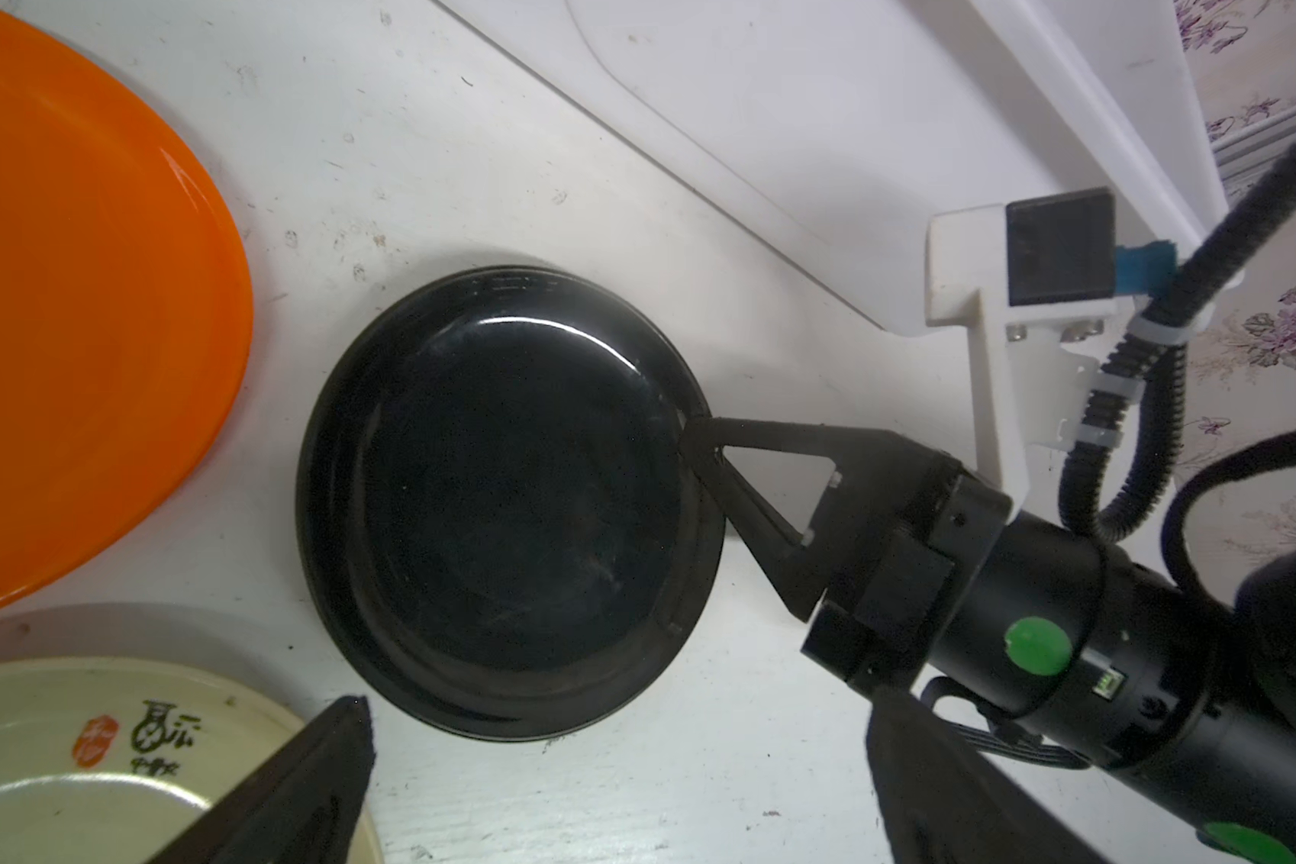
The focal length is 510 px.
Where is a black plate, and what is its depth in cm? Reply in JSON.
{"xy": [504, 500], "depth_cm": 18.5}
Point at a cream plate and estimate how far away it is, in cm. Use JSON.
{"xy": [22, 778], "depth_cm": 11.1}
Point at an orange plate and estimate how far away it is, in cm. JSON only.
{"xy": [45, 310], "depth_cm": 13.2}
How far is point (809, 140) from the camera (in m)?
0.22
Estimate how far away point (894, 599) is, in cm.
14.5
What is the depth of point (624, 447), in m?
0.21
